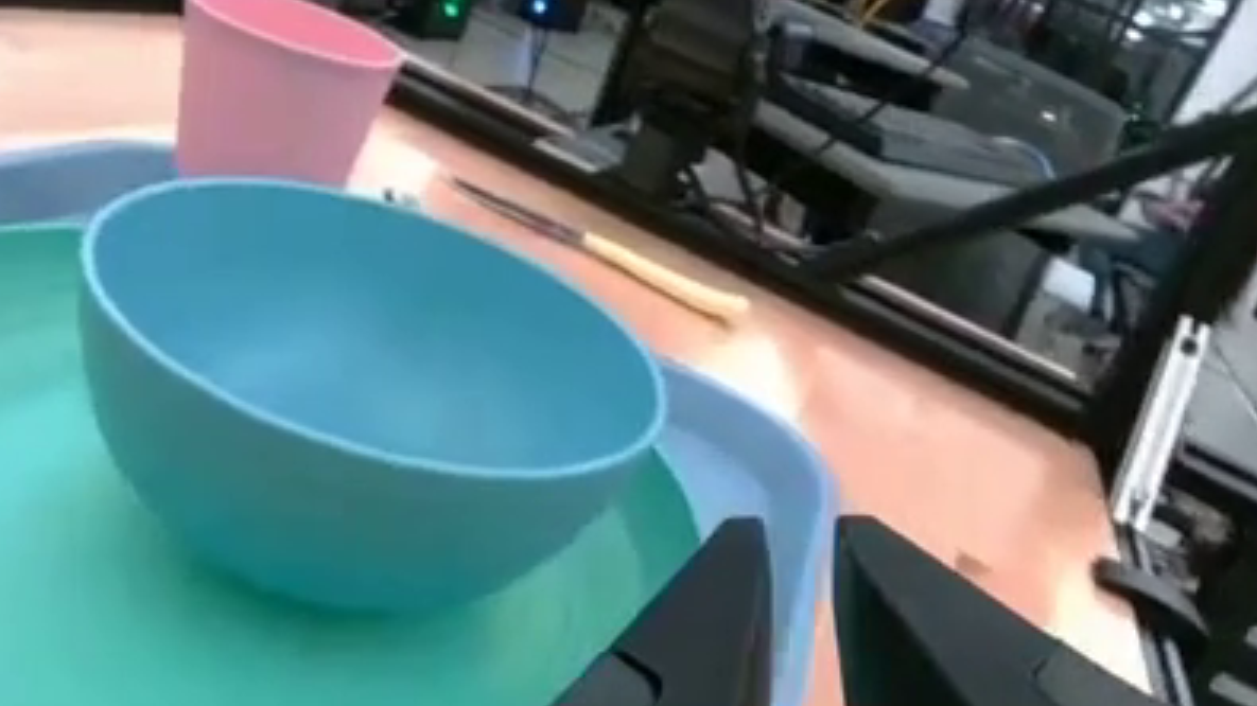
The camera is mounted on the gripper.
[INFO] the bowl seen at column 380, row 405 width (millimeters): 122
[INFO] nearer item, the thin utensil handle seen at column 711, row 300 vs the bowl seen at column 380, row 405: bowl
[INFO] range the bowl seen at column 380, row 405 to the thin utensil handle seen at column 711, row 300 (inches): 12.8
